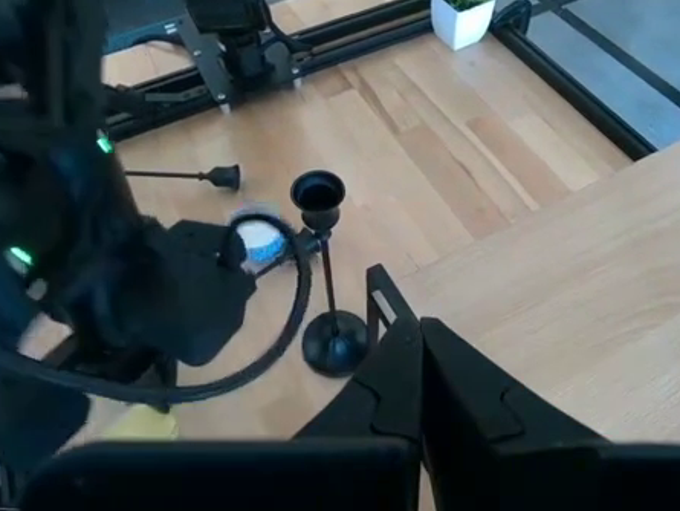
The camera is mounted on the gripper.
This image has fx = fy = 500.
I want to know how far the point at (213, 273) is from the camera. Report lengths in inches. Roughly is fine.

11 in

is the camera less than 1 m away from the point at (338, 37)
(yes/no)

Yes

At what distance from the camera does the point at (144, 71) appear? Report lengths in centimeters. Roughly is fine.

74 cm

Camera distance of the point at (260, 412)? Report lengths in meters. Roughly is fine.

0.46 m

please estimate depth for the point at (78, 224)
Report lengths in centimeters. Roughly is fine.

23 cm

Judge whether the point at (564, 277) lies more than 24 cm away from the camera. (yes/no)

Yes

